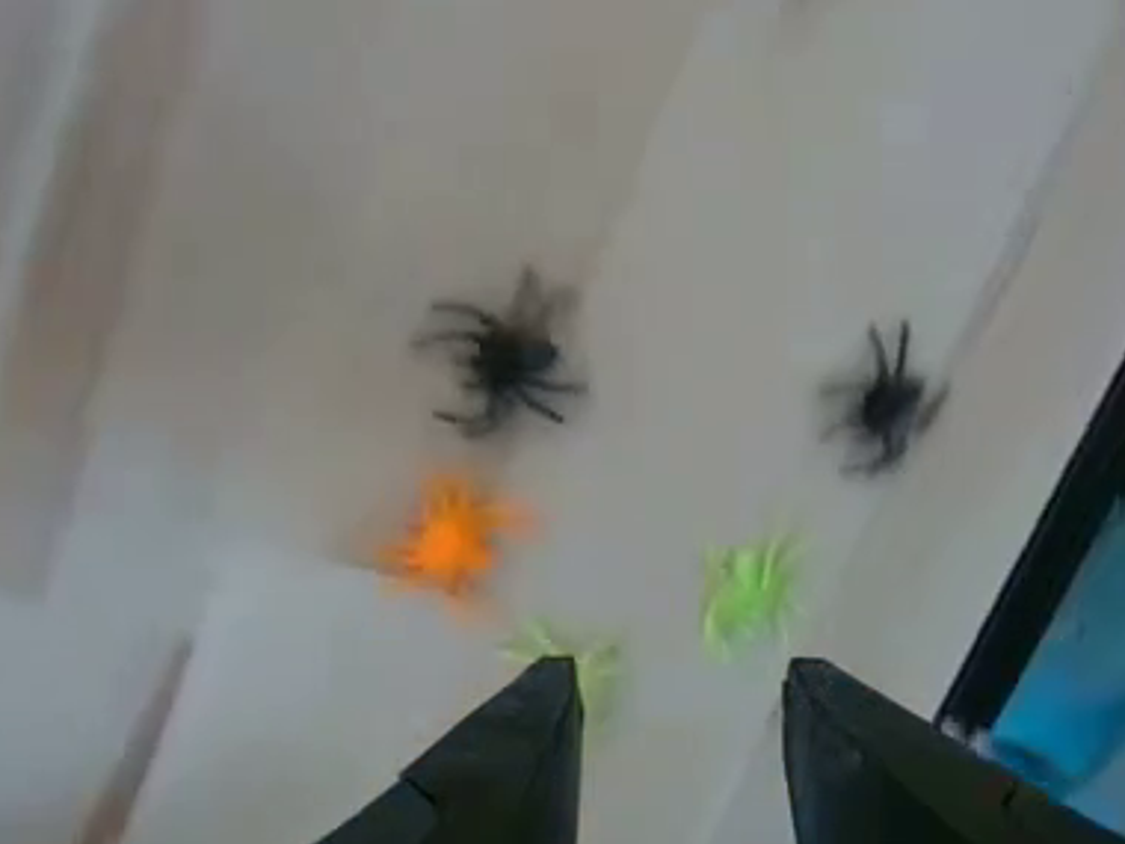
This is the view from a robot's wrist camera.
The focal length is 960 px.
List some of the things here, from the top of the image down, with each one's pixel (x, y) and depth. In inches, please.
black toy spider: [507, 359]; 7.5 in
black toy spider: [886, 410]; 9.0 in
orange toy spider: [454, 540]; 7.8 in
green toy spider: [750, 593]; 9.1 in

